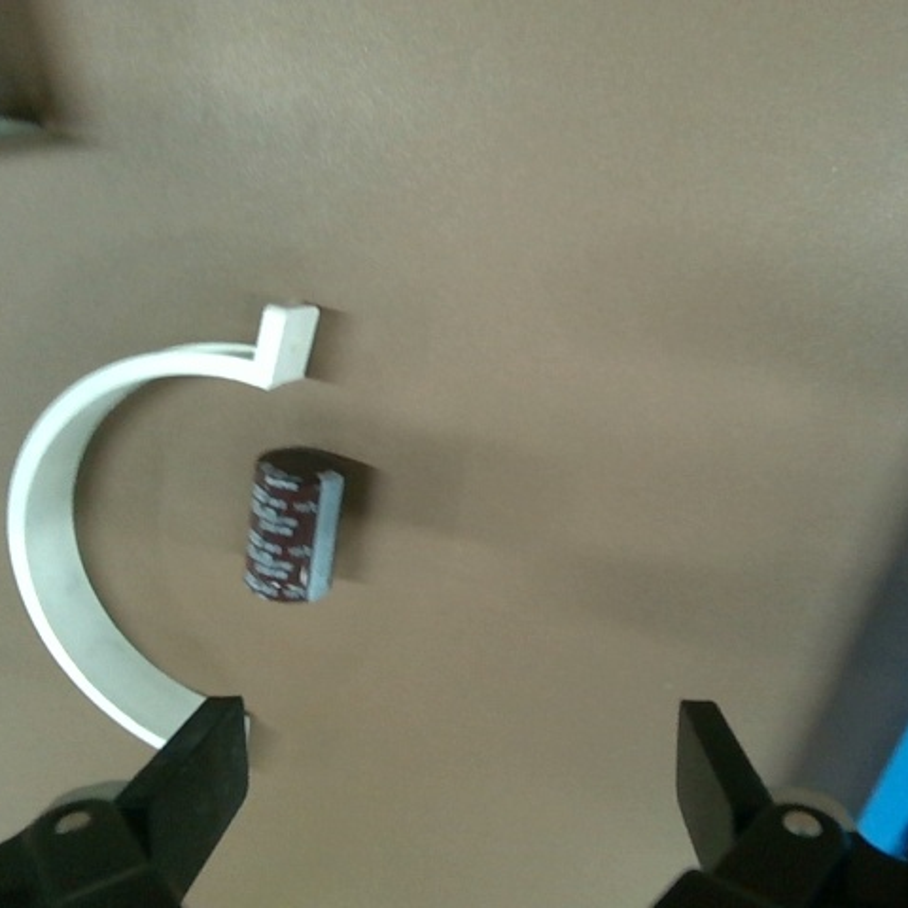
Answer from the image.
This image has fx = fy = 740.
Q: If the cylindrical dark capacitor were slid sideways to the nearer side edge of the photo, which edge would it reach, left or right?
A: left
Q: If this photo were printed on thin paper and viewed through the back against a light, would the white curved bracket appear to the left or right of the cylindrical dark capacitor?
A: right
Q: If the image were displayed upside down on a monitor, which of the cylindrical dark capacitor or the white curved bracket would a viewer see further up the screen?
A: the white curved bracket
